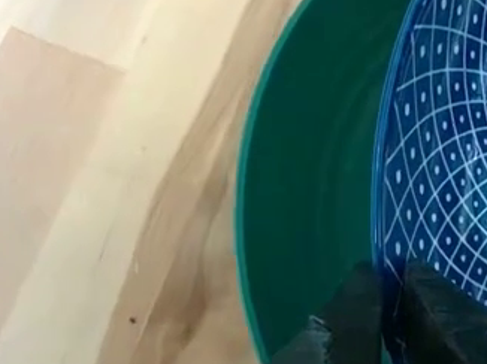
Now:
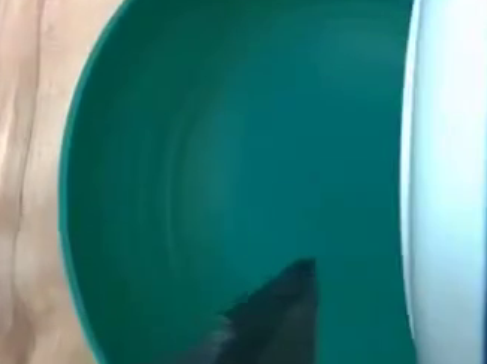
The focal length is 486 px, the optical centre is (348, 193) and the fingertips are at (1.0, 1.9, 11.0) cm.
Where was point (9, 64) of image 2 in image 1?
[245, 62]
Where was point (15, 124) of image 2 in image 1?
[236, 117]
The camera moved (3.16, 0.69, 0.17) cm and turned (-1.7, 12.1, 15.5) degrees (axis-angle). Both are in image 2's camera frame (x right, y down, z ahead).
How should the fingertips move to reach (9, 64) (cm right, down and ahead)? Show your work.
Same point in image 1: (245, 62)
Lens distortion: small
With the camera's turn undone = (245, 62) rotated by (1.7, -12.1, -15.5) degrees = (94, 85)
Shift in x = 94 − 9 = 85 px
Pixels from centre = 94 − 348 = -254 px
Depth = (focal length × move right − pixels from centre × move ahead) / shift = (486 × 3.16 − (-254) × 0.17) / 85 = (1535.76 − (-43.18)) / 85 = 1578.94 / 85 = 18.6 cm
Right of the camera = (x − centre x) × depth / focal length = (9 − 348) × 18.6 / 486 = -13.0 cm
Down from the camera = (y − centre y) × depth / focal length = (64 − 193) × 18.6 / 486 = -4.9 cm
Offset = (right, down, depth) − fingertips = (-13.0, -4.9, 18.6) − (1.0, 1.9, 11.0) = (-14.0, -6.8, 7.6) cm
Is that point where the fingertips would close? no
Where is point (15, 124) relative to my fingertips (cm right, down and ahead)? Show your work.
Same point in image 1: (236, 117)
Lens distortion: small
With the camera's turn undone = (236, 117) rotated by (1.7, -12.1, -15.5) degrees = (101, 146)
Shift in x = 101 − 15 = 86 px
Pixels from centre = 101 − 348 = -247 px
Depth = (focal length × move right − pixels from centre × move ahead) / shift = (486 × 3.16 − (-247) × 0.17) / 86 = (1535.76 − (-41.99)) / 86 = 1577.75 / 86 = 18.3 cm
Right of the camera = (x − centre x) × depth / focal length = (15 − 348) × 18.3 / 486 = -12.5 cm
Down from the camera = (y − centre y) × depth / focal length = (124 − 193) × 18.3 / 486 = -2.6 cm
Offset = (right, down, depth) − fingertips = (-12.5, -2.6, 18.3) − (1.0, 1.9, 11.0) = (-13.5, -4.5, 7.3) cm
Is that point where the fingertips would close? no
